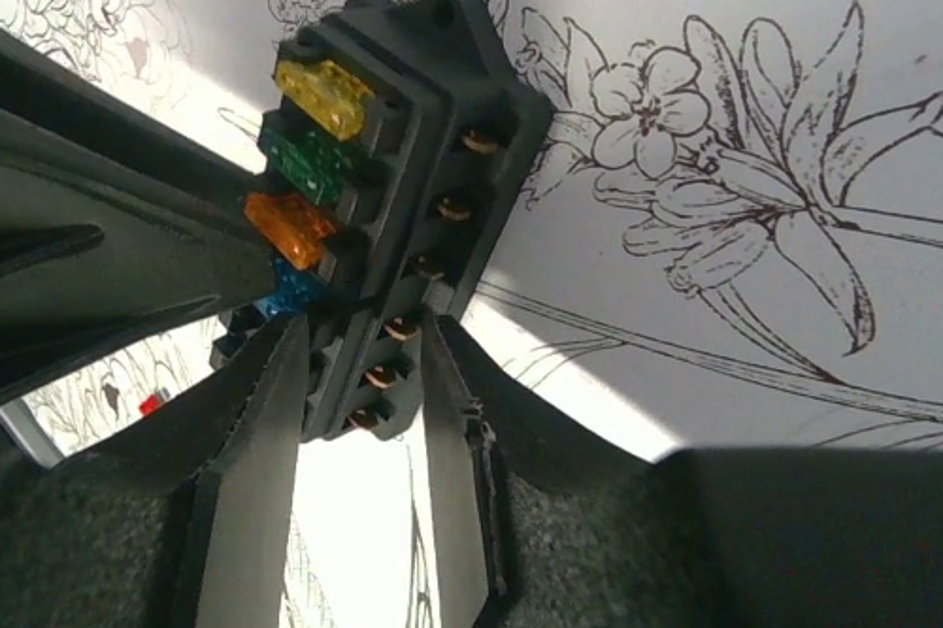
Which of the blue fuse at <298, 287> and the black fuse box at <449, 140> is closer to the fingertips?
blue fuse
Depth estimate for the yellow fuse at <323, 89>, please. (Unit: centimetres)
13.3
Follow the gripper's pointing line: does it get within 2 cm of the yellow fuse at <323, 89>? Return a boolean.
False
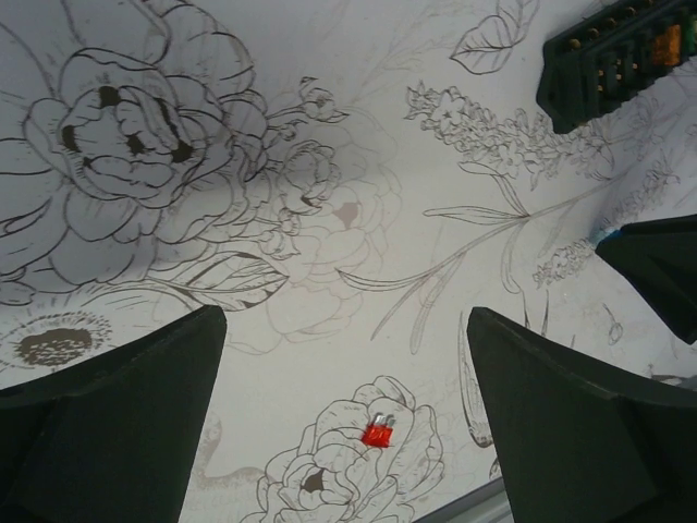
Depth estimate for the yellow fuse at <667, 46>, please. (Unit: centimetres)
22.9
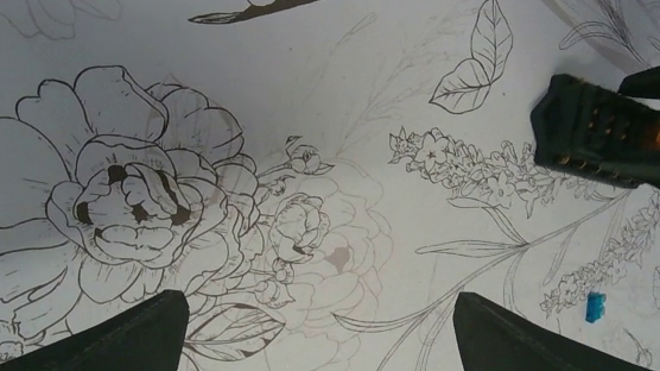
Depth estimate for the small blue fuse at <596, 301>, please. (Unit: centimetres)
31.7
